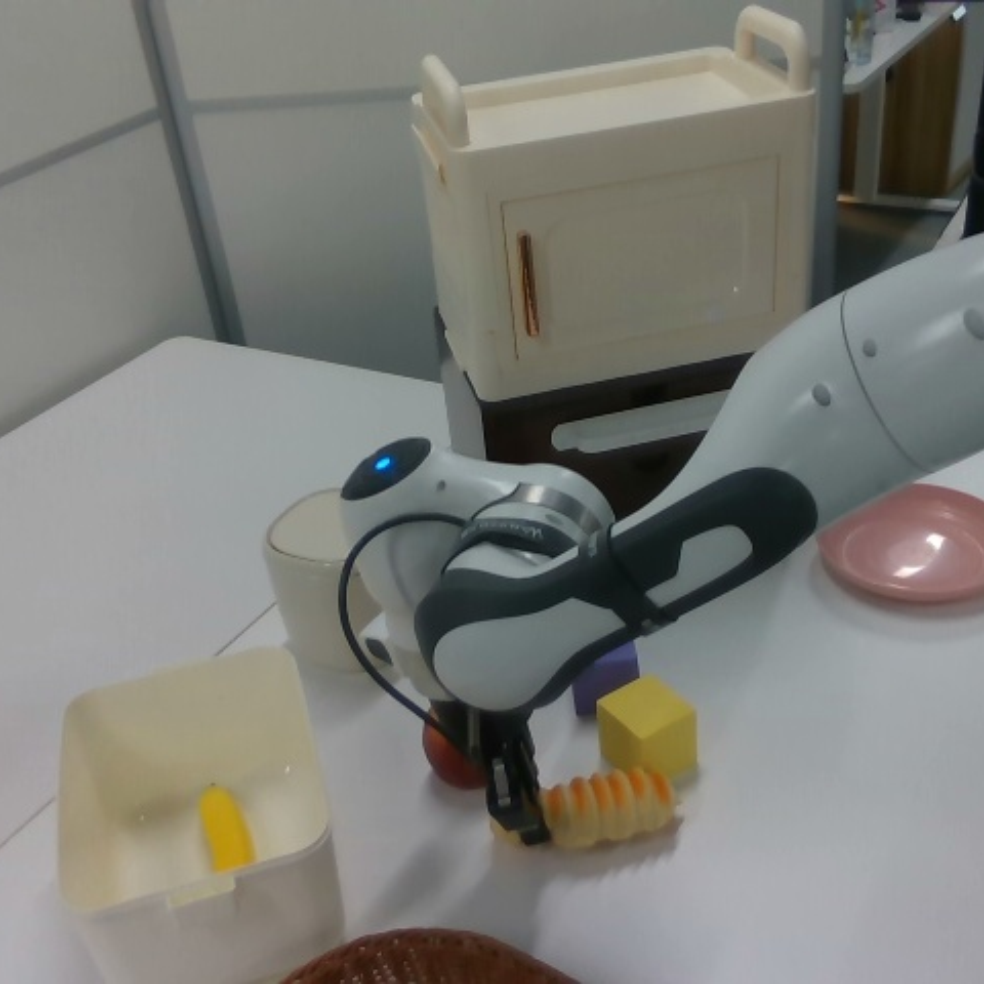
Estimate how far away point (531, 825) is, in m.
0.938
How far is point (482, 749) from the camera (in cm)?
90.7
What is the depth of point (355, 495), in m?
0.802
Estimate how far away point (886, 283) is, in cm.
64.4
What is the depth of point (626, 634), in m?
0.702
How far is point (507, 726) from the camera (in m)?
0.902
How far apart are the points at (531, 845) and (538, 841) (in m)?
0.007
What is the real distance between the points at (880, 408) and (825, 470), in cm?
4.3
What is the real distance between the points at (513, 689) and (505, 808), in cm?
21.1
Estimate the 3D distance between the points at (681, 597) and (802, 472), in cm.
9.5
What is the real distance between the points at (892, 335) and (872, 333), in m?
0.011
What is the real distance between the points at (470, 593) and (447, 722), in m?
0.214
